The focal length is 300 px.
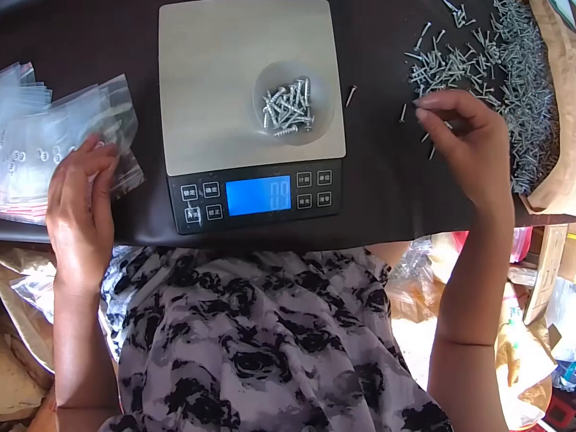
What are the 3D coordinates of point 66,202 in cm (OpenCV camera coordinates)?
(-16.7, -0.9, 17.8)

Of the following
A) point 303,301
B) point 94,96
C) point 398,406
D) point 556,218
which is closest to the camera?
point 398,406

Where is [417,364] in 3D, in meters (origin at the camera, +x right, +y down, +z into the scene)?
(0.222, 0.255, 0.430)

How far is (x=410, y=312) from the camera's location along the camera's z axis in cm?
55.2

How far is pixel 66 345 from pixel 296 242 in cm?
26.6

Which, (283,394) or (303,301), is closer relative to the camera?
(283,394)

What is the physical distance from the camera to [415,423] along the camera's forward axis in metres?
0.18

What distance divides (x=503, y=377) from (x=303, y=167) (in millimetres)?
730

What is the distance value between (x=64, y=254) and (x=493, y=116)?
0.37 meters

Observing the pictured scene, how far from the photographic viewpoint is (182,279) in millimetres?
348

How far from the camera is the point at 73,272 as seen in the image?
0.20m

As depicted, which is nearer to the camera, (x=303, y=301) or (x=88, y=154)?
(x=88, y=154)

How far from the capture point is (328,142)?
0.26 m

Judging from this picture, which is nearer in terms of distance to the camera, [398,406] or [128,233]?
[398,406]

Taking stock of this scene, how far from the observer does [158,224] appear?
27.3 cm

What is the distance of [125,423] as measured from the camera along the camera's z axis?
0.577 ft

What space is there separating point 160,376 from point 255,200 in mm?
187

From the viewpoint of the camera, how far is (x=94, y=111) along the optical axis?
0.762 feet

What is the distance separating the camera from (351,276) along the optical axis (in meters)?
0.38

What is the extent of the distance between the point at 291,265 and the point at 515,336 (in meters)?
0.66

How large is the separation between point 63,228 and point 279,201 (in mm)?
194

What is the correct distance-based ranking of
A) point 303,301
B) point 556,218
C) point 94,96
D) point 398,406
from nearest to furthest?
point 398,406 < point 94,96 < point 303,301 < point 556,218

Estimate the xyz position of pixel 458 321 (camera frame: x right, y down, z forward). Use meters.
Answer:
(0.195, 0.122, 0.285)
